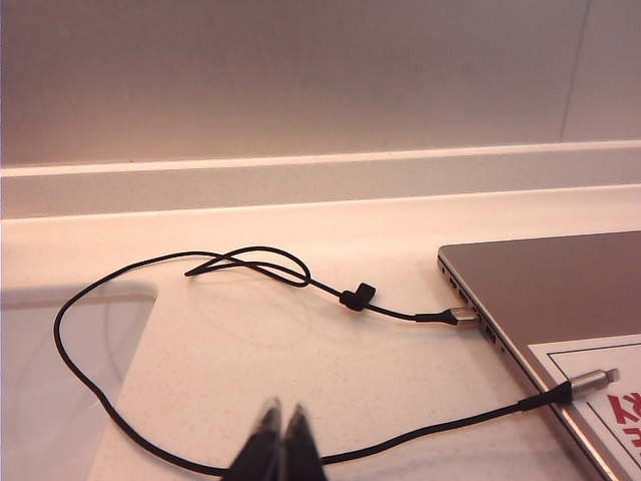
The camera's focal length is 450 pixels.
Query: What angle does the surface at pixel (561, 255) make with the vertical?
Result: about 89 deg
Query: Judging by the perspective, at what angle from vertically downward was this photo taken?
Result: about 64 deg
